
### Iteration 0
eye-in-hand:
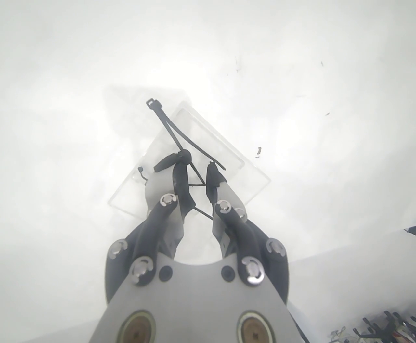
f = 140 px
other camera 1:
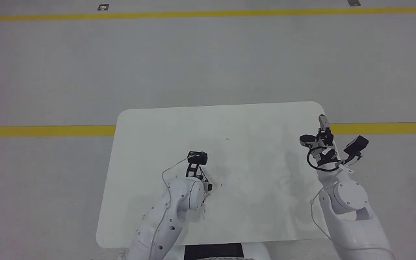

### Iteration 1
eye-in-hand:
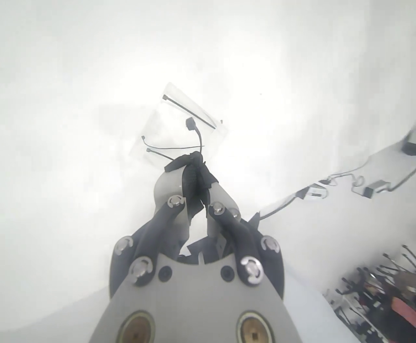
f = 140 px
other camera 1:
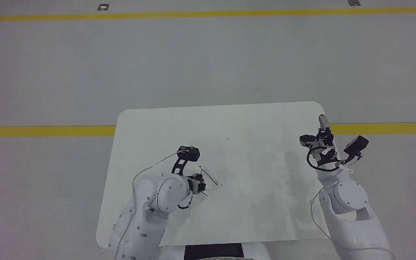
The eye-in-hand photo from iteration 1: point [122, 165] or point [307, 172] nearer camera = point [122, 165]
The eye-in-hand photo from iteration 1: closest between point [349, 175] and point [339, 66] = point [339, 66]
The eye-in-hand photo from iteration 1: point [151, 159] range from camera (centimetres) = 21.8
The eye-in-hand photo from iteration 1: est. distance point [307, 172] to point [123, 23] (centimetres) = 40.2
